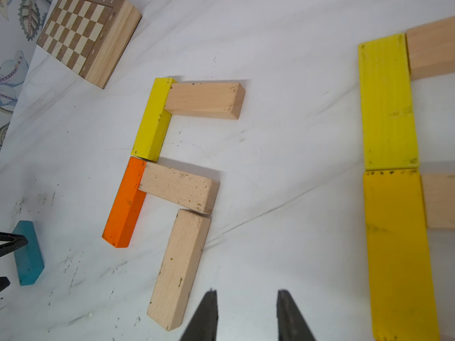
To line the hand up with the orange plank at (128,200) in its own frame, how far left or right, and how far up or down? left: 12 centimeters, then down: 4 centimeters
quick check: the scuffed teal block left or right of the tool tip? left
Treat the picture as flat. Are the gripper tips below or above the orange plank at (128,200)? below
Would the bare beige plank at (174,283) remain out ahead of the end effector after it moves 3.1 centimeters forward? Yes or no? yes
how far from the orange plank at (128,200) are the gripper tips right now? about 19 centimeters
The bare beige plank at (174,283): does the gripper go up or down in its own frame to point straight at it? down
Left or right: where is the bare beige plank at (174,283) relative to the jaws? left
